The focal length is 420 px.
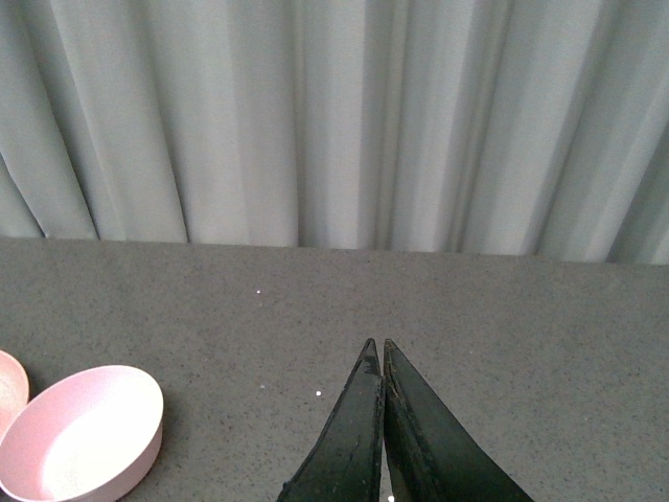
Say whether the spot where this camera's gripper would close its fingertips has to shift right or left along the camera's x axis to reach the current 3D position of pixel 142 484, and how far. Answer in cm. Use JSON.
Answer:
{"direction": "left", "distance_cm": 16.9}

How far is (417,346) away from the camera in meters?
0.479

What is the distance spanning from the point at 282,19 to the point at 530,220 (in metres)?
0.446

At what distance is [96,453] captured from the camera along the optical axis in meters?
0.362

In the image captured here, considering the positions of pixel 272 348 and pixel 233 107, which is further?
pixel 233 107

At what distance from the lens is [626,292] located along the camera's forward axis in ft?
1.881

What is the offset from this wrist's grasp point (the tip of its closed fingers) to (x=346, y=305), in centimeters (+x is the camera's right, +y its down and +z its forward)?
(0.7, 4.2, 43.9)

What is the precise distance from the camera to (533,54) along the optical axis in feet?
1.690

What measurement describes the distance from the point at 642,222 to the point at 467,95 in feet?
1.153

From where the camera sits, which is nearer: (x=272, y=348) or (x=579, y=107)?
(x=272, y=348)

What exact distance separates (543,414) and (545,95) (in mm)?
388

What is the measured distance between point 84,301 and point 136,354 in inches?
5.43

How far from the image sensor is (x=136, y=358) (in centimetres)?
46.1

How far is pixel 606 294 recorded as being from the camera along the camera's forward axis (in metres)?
0.568

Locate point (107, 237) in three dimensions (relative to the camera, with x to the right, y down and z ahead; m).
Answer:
(-0.372, -0.030, 0.675)

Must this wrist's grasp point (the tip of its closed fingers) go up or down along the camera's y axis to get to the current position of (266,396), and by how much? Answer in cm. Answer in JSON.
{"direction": "down", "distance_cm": 12.0}

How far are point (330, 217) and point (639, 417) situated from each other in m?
0.445

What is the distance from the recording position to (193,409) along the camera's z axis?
406 mm

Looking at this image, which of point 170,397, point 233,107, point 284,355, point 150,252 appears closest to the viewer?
point 170,397

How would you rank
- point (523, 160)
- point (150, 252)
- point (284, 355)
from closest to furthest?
point (284, 355) < point (523, 160) < point (150, 252)

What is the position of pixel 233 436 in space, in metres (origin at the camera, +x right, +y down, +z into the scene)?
(-0.093, 0.166, 0.381)

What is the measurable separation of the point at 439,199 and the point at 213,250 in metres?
0.352

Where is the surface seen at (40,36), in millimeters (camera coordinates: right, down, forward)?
(-364, -272, 510)

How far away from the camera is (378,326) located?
1.665ft

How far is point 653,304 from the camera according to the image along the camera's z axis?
0.552 meters

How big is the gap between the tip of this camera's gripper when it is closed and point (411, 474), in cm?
3.3

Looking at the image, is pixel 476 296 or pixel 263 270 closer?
pixel 476 296
